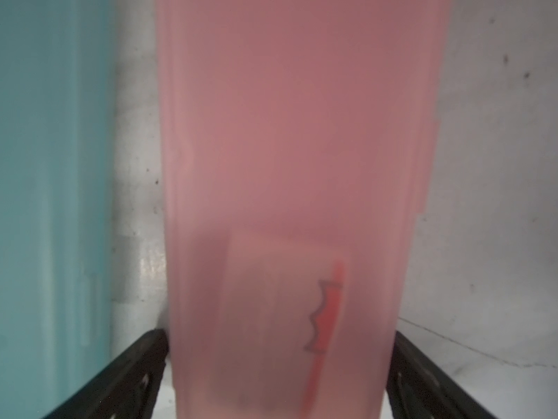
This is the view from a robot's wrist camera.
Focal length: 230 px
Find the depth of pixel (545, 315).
0.096 meters.
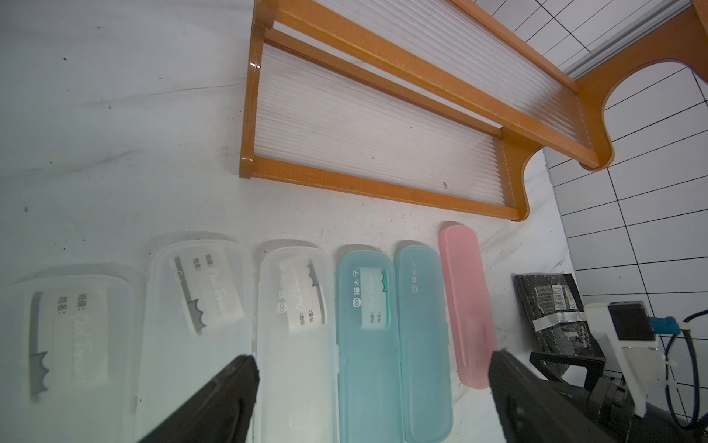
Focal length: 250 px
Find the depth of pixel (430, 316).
0.332 meters.
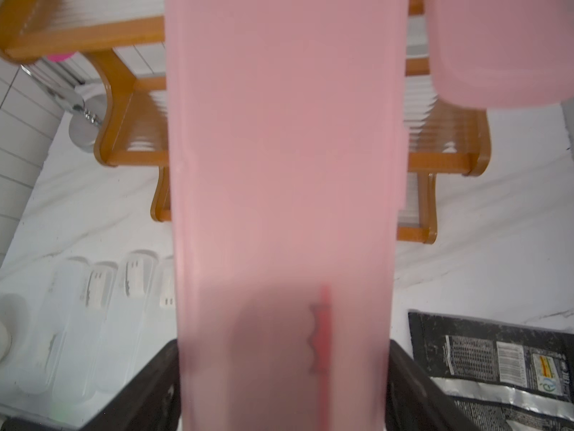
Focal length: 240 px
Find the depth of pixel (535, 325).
0.330 meters.
